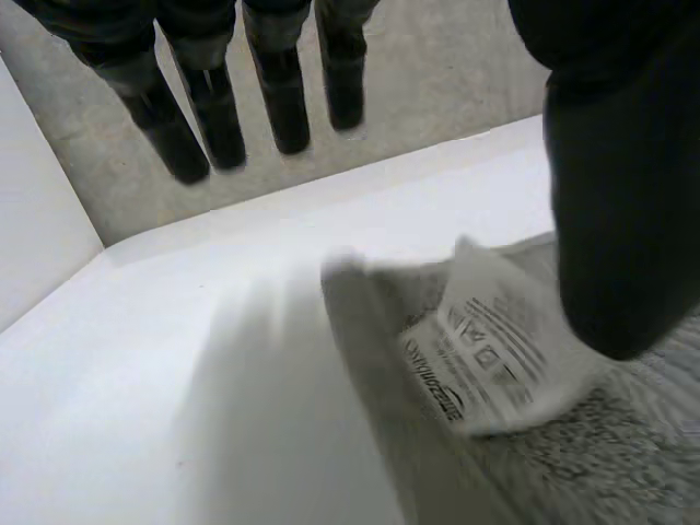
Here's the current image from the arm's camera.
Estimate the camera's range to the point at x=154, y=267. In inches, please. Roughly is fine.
15 inches

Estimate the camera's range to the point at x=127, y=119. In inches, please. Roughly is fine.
20 inches

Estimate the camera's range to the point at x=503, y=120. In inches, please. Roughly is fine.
22 inches

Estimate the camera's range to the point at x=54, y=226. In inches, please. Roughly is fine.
18 inches

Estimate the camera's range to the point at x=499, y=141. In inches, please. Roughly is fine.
19 inches

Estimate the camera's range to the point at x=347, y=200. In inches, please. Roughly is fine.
16 inches

